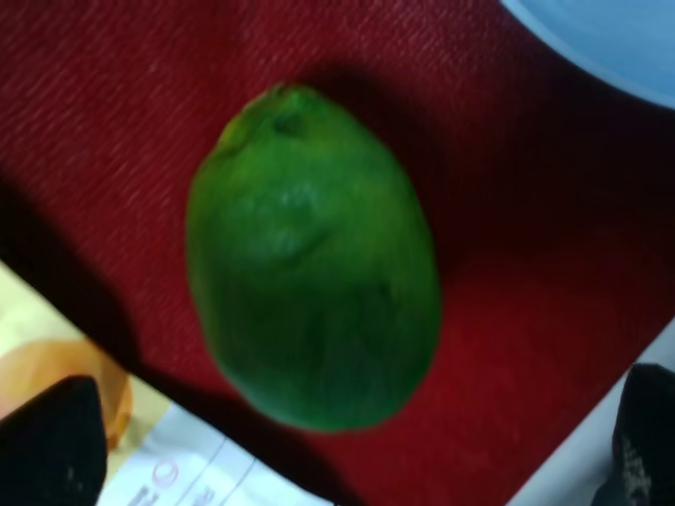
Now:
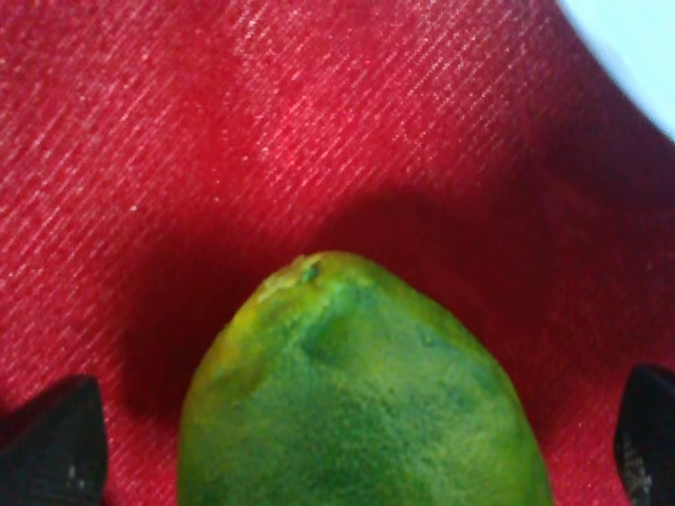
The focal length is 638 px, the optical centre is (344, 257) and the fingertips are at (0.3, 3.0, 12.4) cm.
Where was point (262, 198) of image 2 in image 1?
[244, 69]
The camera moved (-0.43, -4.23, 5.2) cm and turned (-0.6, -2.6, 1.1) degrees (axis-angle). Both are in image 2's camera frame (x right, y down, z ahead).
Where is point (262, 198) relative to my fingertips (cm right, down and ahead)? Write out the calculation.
Same point in image 1: (244, 69)
Lens distortion: small
Corrected for the turn = (244, 69) rotated by (0.6, 2.6, -1.1) degrees = (270, 65)
Disparity in y = 65 − 198 = -133 px
Pixels from centre = 65 − 257 = -192 px
Depth = (focal length × move down − pixels from centre × move ahead) ÷ disparity = (638 × (-4.23) − (-192) × 5.2) ÷ (-133) = (-2698.74 − (-998.4)) ÷ (-133) = -1700.34 ÷ (-133) = 12.8 cm
Right of the camera = (x − centre x) × depth ÷ focal length = (262 − 344) × 12.8 ÷ 638 = -1.6 cm
Down from the camera = (y − centre y) × depth ÷ focal length = (198 − 257) × 12.8 ÷ 638 = -1.2 cm
From the fingertips = (right, down, depth) − fingertips = (-1.6, -1.2, 12.8) − (0.3, 3.0, 12.4) = (-1.9, -4.2, 0.4) cm
If I closed now, would that point be between the fingertips? no
